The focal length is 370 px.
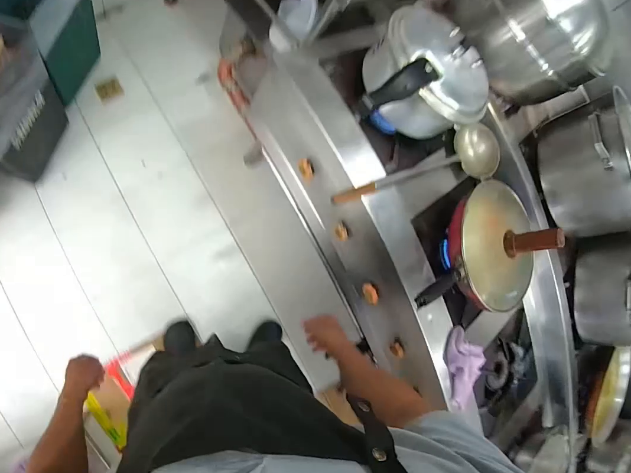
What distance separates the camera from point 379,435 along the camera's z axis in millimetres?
272

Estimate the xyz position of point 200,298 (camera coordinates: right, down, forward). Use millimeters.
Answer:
(-402, 223, 1235)

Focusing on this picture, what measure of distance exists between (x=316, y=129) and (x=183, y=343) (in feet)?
2.67

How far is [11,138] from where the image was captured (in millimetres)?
732

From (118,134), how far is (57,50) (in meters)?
0.43

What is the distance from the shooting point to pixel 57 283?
1025 millimetres

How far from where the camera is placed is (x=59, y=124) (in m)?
1.03

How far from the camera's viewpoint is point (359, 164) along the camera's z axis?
77.1 cm

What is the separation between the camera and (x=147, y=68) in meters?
1.26

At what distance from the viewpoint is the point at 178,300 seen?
119.7cm

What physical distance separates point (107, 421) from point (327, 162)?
1.14 meters

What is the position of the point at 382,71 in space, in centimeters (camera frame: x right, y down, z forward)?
(15.6, -33.5, 69.7)

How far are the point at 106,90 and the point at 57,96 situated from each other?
0.31 meters

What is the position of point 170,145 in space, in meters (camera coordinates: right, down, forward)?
(-0.543, -0.356, 1.289)

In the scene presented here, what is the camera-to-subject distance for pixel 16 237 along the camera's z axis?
0.98m

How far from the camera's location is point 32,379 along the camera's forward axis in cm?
94.3
